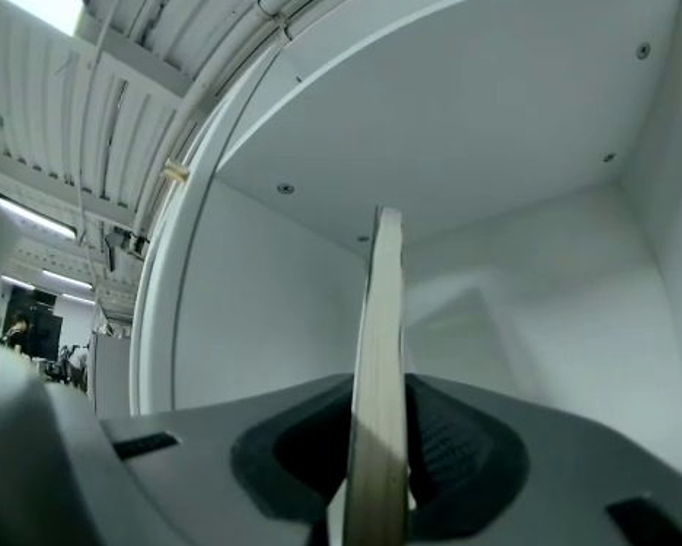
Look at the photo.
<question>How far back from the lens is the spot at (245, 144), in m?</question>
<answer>It's 0.148 metres away.</answer>
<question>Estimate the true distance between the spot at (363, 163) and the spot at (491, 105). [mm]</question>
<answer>Roughly 106 millimetres in a straight line.</answer>
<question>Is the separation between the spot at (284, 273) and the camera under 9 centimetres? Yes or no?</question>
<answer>No</answer>
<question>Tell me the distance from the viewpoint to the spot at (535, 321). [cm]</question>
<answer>It's 17.8 centimetres away.</answer>
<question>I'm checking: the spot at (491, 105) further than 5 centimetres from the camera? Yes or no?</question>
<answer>Yes</answer>
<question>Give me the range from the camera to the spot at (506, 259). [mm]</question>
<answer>It's 212 millimetres away.</answer>
